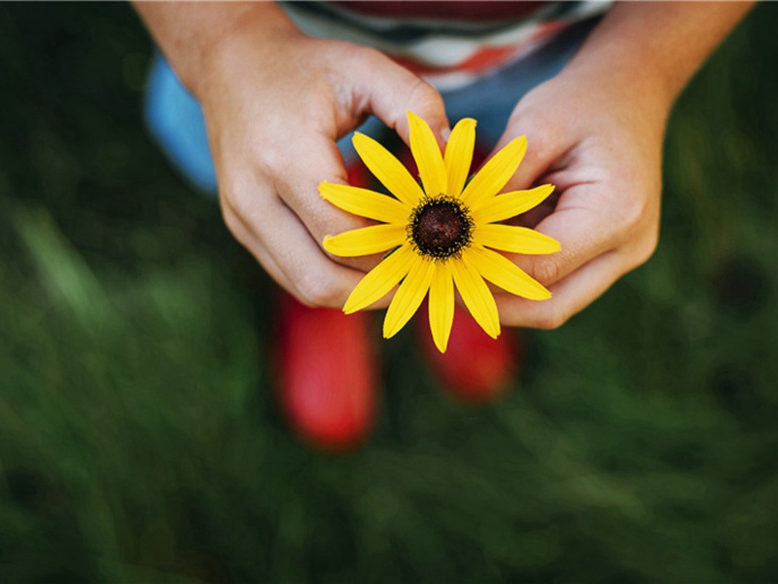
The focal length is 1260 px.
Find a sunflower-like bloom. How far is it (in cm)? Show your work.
Location: (440, 231)
Opposite edges: (354, 145), (545, 299)
Size in the image = sqrt((545 - 354)^2 + (299 - 145)^2) = 245 px
Actual size ≈ 9.0 cm
Depth = focal length * actual size / size in the image = 1260 * 9.0 / 245 = 46.3 cm
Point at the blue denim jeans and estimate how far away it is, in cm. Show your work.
Location: (461, 103)
Opposite edges: (154, 134), (574, 53)
Size in the image = sqrt((574 - 154)^2 + (134 - 53)^2) = 428 px
Actual size ≈ 23.1 cm
Depth = focal length * actual size / size in the image = 1260 * 23.1 / 428 = 68.0 cm
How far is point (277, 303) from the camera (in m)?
0.818
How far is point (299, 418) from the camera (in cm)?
78.2
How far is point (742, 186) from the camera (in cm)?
81.8
